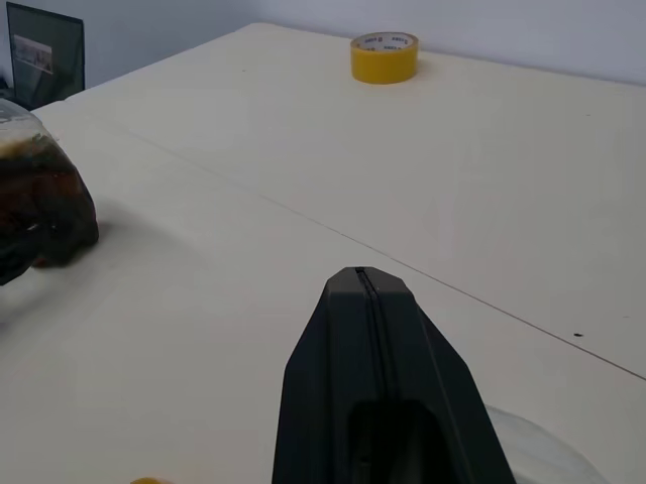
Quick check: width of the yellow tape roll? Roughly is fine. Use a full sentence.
A grasp on the yellow tape roll requires a jaw opening of about 83 millimetres.
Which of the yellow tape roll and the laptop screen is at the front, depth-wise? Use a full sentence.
In the depth comparison of the yellow tape roll and the laptop screen, the closer one is the yellow tape roll.
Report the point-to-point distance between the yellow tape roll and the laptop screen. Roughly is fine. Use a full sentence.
The distance separating the yellow tape roll and the laptop screen is roughly 760 millimetres.
